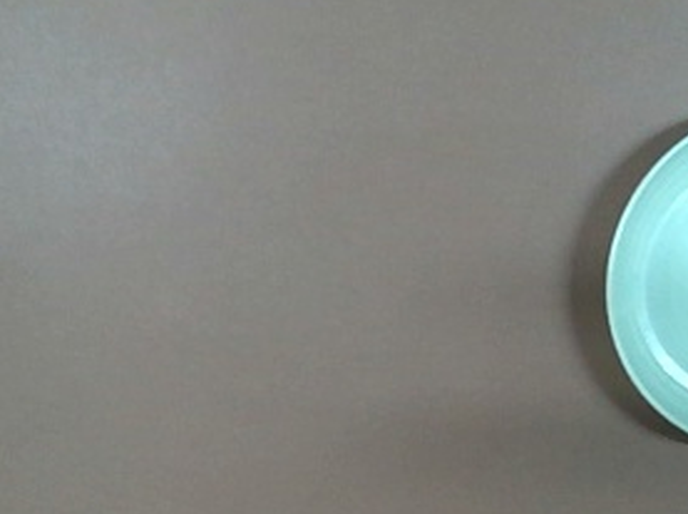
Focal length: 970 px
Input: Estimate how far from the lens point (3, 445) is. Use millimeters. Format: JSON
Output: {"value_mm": 562}
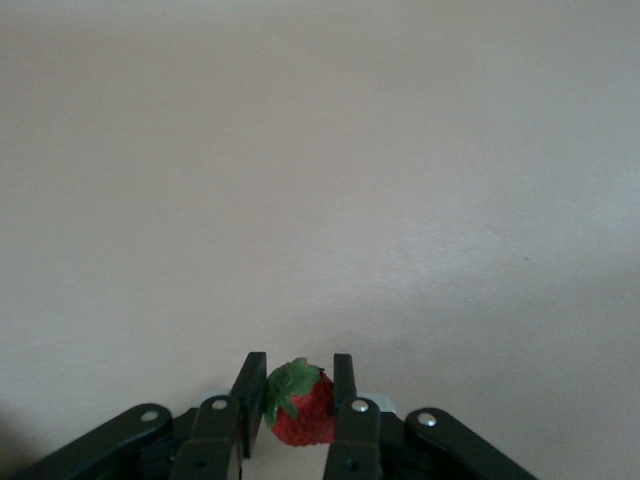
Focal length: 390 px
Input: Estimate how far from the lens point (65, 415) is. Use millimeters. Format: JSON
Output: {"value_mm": 188}
